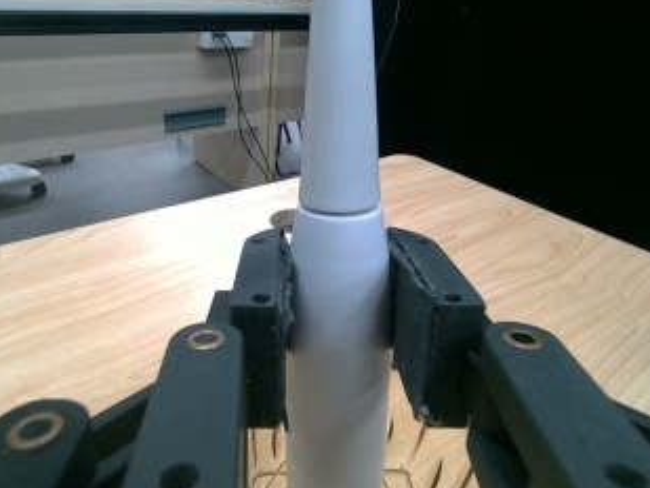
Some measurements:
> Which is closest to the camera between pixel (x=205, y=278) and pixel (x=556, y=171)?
pixel (x=205, y=278)
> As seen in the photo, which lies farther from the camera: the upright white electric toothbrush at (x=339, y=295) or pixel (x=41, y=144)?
pixel (x=41, y=144)
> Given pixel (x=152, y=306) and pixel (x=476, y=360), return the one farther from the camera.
pixel (x=152, y=306)
